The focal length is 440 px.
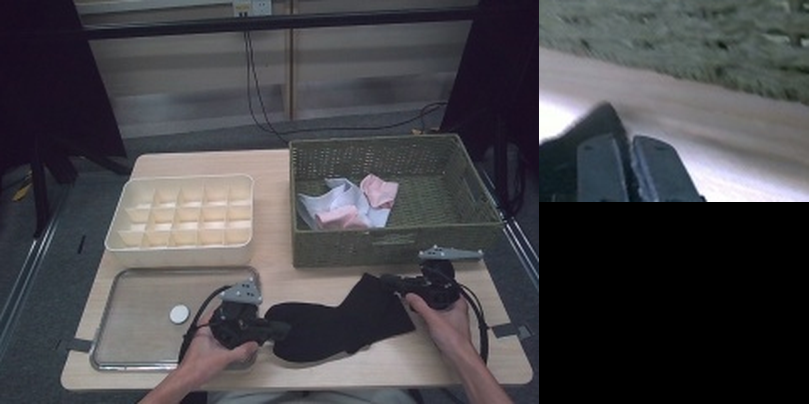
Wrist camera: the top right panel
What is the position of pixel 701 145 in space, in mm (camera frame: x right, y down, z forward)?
(8, 13, 133)

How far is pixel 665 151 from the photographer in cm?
9.7

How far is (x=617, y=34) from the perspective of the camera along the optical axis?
0.145 meters

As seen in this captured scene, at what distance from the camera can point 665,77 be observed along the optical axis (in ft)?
0.499

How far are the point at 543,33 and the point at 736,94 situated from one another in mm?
76

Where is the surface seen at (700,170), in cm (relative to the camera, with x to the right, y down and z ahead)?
(0.7, 2.0, 12.9)

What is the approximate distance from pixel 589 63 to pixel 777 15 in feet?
0.252

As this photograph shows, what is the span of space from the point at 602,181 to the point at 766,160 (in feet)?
0.190

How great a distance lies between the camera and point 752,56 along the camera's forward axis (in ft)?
0.415

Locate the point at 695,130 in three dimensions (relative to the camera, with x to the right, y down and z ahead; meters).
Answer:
(0.006, 0.009, 0.137)

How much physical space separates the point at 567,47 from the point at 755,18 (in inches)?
3.08

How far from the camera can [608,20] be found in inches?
5.57

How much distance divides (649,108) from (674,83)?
0.040 feet

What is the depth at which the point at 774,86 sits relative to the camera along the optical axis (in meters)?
0.133

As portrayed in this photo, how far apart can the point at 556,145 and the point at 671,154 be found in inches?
2.11

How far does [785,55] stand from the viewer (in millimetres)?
120

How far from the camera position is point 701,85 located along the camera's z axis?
147 mm

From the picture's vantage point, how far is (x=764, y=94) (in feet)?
0.452
